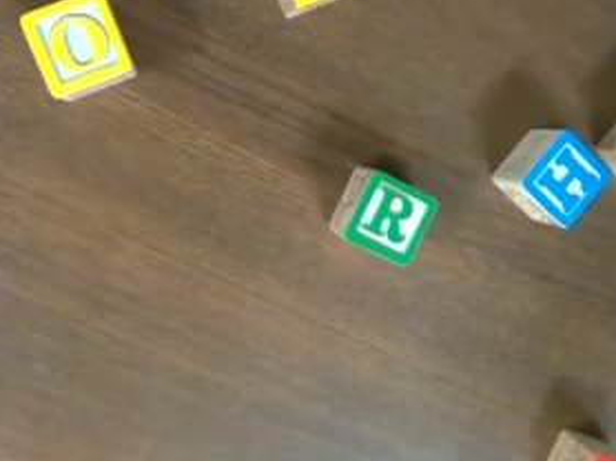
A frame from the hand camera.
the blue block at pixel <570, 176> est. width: 30 millimetres
